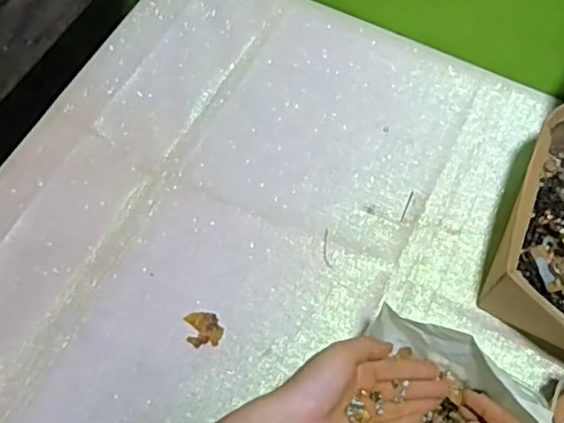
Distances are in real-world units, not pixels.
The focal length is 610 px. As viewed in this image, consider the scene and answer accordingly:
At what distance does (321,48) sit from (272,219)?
22.1cm

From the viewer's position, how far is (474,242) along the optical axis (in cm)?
61.8

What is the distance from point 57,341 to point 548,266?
1.534ft

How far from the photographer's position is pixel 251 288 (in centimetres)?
61.8

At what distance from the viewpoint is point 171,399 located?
580 millimetres

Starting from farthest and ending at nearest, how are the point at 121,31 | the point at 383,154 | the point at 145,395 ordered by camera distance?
1. the point at 121,31
2. the point at 383,154
3. the point at 145,395

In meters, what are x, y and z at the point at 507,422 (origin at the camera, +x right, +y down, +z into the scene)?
(0.155, 0.145, 0.414)

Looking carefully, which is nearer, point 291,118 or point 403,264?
point 403,264

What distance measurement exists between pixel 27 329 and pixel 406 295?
0.368 metres

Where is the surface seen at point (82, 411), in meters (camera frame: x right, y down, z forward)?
(-0.181, 0.183, 0.587)

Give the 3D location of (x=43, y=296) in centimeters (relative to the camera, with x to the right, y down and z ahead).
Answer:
(-23.3, 8.3, 62.9)

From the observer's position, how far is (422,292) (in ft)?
1.975

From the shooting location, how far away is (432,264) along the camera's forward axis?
61.3cm

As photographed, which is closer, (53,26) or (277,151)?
(277,151)

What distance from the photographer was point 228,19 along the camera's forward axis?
73.8 cm

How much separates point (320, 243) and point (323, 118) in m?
0.149

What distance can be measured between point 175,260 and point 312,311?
14.9 centimetres

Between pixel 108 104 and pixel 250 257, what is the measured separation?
0.245 m

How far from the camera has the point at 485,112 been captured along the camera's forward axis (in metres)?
0.670

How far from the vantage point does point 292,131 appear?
681 mm

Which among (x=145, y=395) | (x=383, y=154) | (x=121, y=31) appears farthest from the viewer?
(x=121, y=31)

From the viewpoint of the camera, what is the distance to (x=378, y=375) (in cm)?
46.4

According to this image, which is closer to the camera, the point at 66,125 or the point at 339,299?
the point at 339,299
